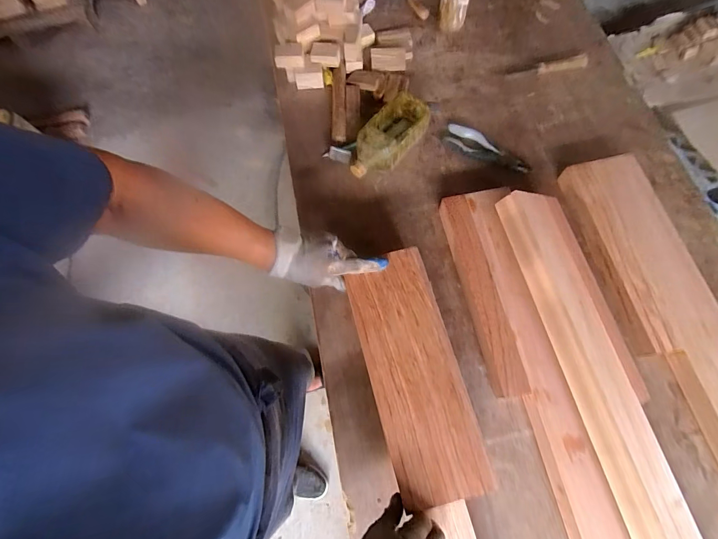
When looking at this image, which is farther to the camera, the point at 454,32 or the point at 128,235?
the point at 454,32

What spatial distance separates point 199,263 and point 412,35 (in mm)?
1134

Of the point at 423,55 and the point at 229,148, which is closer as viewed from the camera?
the point at 423,55

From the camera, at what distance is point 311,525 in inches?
45.04

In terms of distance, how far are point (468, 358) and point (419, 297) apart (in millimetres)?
162

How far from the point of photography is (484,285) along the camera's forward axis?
1.967ft

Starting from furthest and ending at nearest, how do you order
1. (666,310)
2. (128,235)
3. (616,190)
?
(616,190) > (666,310) > (128,235)

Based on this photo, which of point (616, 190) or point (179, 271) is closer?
point (616, 190)

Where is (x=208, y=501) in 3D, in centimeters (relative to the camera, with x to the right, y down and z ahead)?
(-11.5, 17.8, 25.7)

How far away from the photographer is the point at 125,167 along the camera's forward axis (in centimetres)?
35.6

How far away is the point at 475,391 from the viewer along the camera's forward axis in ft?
1.900

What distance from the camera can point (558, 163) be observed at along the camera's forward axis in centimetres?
74.9

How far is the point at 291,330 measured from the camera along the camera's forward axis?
4.461 ft

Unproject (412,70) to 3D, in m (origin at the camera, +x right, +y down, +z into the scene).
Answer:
(0.129, -0.479, 0.835)

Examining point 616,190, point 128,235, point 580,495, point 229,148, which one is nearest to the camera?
point 128,235

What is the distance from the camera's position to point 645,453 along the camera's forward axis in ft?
1.472

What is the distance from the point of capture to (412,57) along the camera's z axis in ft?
2.755

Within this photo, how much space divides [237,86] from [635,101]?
1.821m

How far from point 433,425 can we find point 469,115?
0.661m

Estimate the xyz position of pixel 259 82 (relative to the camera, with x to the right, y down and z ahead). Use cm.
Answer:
(-52.9, -99.0, 186.1)

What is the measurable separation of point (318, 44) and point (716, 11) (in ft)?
6.483

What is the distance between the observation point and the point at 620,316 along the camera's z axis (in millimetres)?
587

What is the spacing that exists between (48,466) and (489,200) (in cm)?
67.4
